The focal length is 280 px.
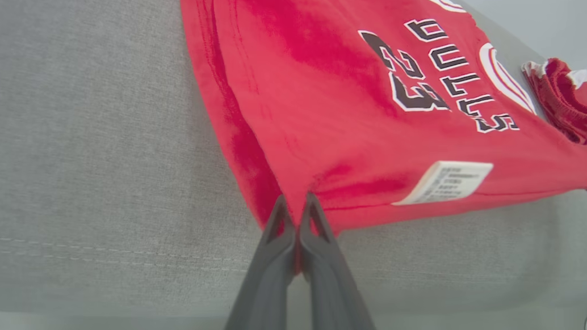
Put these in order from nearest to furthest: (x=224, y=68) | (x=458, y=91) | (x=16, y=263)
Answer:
(x=16, y=263) → (x=224, y=68) → (x=458, y=91)

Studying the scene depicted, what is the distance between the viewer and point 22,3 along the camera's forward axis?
0.168 m

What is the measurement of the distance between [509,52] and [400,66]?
13.32 inches

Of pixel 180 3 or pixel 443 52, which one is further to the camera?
pixel 443 52

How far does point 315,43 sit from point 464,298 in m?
0.283

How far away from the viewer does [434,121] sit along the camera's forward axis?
0.243 meters

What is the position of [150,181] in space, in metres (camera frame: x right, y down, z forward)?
(-0.084, 0.010, 0.165)

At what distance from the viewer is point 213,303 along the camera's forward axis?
188 mm

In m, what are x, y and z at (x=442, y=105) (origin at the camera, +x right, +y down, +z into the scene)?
(0.141, -0.057, 0.261)

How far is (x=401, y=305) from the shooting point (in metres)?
0.242

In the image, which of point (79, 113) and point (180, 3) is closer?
point (79, 113)

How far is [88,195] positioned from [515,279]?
40.3 centimetres

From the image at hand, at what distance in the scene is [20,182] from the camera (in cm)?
14.2

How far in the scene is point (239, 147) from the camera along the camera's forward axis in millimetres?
179

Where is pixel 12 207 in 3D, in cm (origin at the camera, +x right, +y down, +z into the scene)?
(-14.4, 2.2, 14.0)

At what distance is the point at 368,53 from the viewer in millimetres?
230

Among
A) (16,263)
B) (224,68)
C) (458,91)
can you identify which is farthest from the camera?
(458,91)

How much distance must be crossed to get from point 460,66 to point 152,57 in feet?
0.971

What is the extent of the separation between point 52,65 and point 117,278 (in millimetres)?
130

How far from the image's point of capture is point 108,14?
0.186m

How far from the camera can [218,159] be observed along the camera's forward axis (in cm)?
18.4

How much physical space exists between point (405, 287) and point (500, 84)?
0.276m

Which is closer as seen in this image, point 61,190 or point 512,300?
point 61,190
